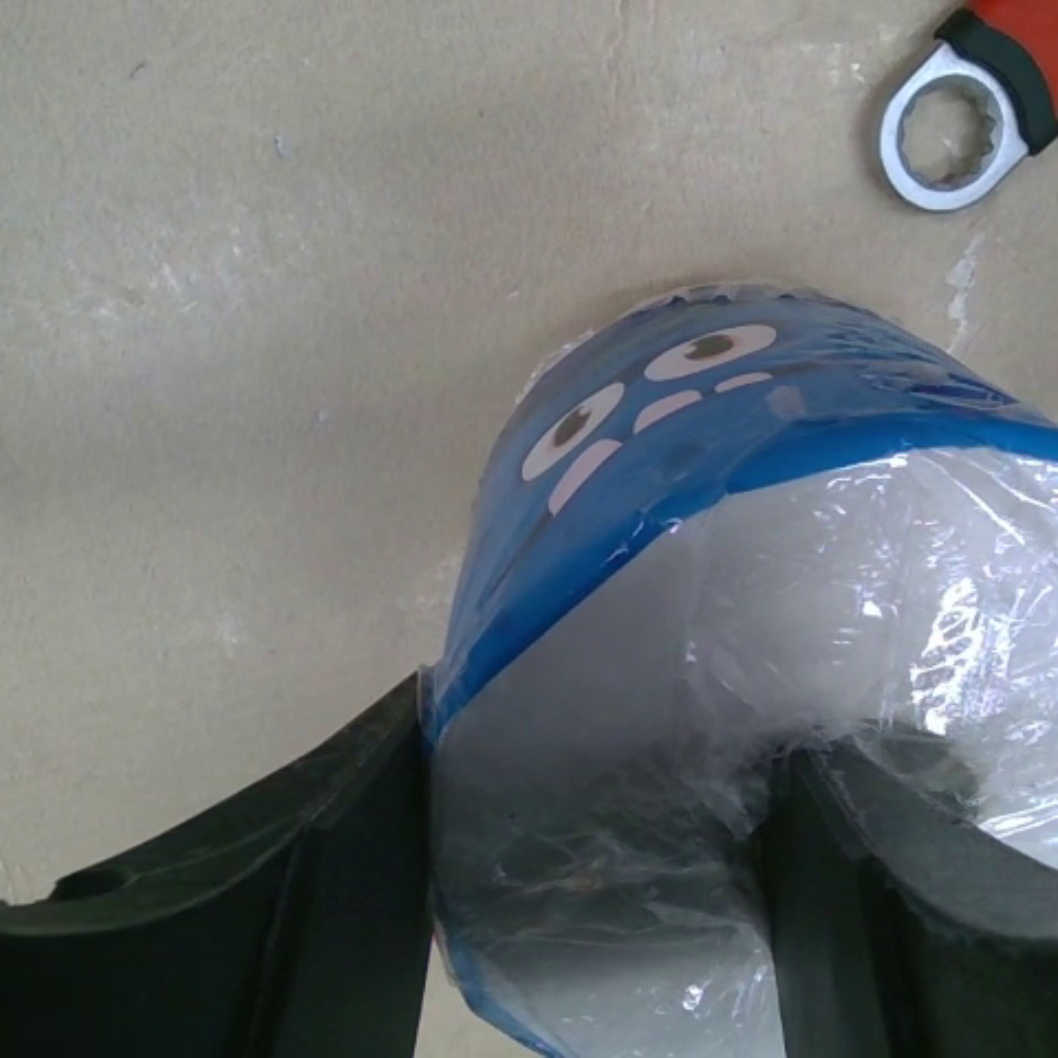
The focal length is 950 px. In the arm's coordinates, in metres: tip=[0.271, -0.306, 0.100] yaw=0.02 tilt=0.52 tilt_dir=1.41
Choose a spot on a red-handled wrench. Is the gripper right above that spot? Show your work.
Red-handled wrench: at (1037, 56)
Where the gripper would land: (608, 690)
Error right in the image ~ 0.091 m
Error up in the image ~ 0.101 m
Image right, in the arm's axes = (cos(yaw), sin(yaw)) = (cos(0.02), sin(0.02)) = (1.000, 0.020)
Image up, in the arm's axes = (-sin(yaw), cos(yaw)) = (-0.020, 1.000)
Move = error right * image right + error up * image up = 0.091 * (1.000, 0.020) + 0.101 * (-0.020, 1.000) = (0.089, 0.103) m
New position = tip + move = (0.271, -0.306) + (0.089, 0.103) = (0.360, -0.203) m
Length of the move = sqrt(0.089**2 + 0.103**2) = 0.136 m
Lined up (within 0.02 m)? 0.136 >= 0.02, so no
